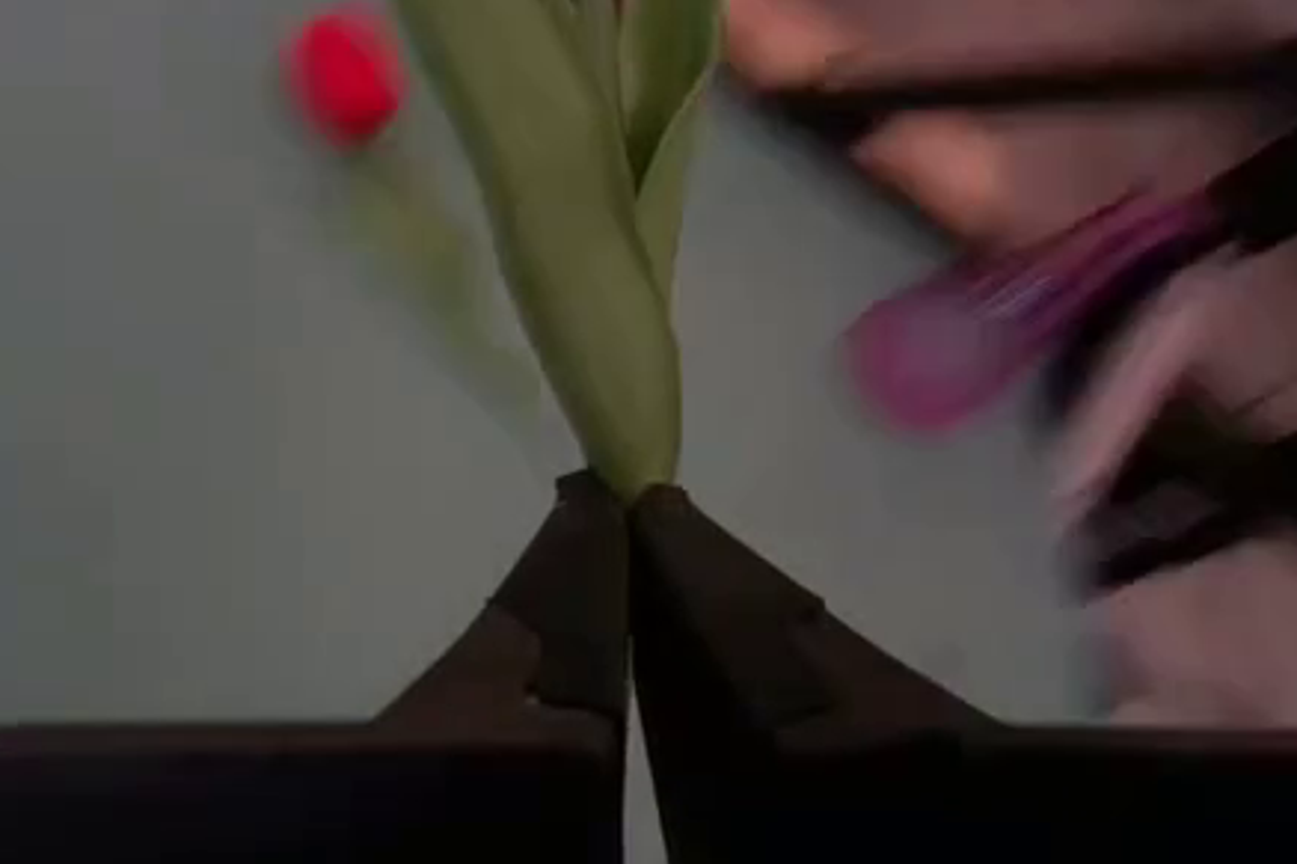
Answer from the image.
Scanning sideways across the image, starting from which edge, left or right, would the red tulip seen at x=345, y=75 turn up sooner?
left

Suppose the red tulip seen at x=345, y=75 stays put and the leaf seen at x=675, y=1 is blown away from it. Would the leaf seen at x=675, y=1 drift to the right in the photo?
yes

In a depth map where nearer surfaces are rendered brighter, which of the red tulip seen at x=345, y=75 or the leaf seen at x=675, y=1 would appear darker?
the red tulip

